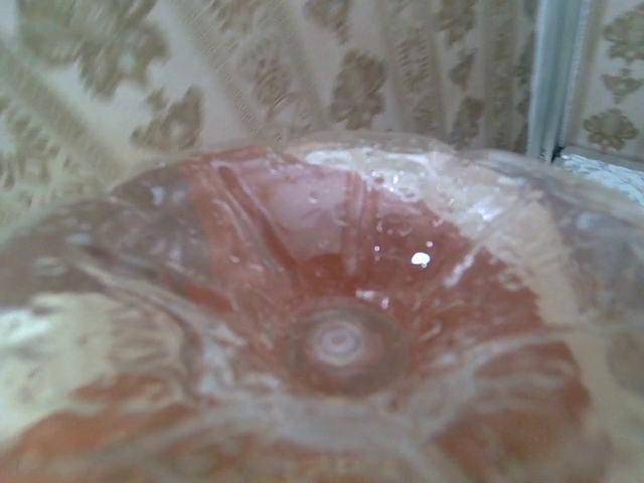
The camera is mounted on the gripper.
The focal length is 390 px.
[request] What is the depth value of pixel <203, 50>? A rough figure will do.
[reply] It's about 9 in away.
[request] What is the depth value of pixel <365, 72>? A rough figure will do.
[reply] It's about 12 in away.
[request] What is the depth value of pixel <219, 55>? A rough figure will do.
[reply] It's about 9 in away.
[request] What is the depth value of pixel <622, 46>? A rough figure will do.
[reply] It's about 19 in away.
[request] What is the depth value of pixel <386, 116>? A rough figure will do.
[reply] It's about 14 in away.
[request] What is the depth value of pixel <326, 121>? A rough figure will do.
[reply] It's about 12 in away.
